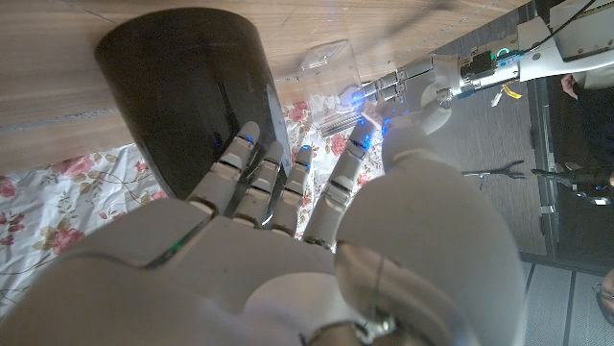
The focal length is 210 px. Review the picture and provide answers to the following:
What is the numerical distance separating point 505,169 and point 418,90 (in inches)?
69.80

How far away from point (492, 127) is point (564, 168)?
46.9 cm

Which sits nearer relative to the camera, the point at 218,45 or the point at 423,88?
the point at 218,45

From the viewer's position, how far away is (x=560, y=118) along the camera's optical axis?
4.445 ft

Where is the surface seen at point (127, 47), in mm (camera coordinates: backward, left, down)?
(-163, 141, -94)

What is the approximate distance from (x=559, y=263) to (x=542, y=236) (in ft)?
0.665

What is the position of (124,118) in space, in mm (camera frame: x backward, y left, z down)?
(-197, 172, -53)

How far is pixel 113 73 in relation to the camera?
0.576ft

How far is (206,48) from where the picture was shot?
0.176 metres

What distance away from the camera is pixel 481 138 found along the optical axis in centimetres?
167.1

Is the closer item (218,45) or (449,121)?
(218,45)

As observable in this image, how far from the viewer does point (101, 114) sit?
0.955 feet

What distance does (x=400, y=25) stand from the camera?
372 millimetres

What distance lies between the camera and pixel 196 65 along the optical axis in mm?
174

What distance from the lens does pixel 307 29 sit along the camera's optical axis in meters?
0.267

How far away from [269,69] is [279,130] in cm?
6.3

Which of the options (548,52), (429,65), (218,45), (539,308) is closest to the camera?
(218,45)

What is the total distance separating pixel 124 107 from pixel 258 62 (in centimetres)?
12.4

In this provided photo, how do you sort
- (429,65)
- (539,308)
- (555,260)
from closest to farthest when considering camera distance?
(429,65) → (539,308) → (555,260)

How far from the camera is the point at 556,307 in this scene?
4.511 ft

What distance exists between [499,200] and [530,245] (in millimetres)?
386

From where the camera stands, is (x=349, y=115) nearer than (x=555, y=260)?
Yes

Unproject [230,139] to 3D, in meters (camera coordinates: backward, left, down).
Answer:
(-0.193, 0.073, -0.034)
